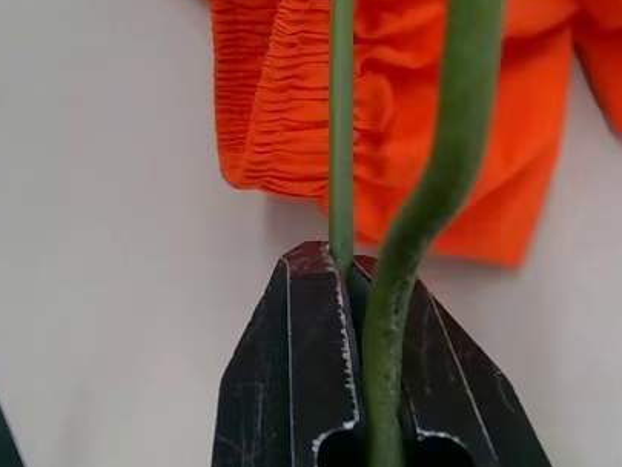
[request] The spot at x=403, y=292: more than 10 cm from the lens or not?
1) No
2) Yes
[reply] 1)
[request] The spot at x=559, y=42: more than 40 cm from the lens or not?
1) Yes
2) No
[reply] 2)
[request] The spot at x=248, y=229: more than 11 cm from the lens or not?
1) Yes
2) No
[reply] 1)
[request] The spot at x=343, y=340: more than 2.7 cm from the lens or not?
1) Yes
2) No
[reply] 1)
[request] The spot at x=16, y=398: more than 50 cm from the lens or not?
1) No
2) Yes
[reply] 1)
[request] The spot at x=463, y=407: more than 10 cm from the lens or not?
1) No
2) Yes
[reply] 1)
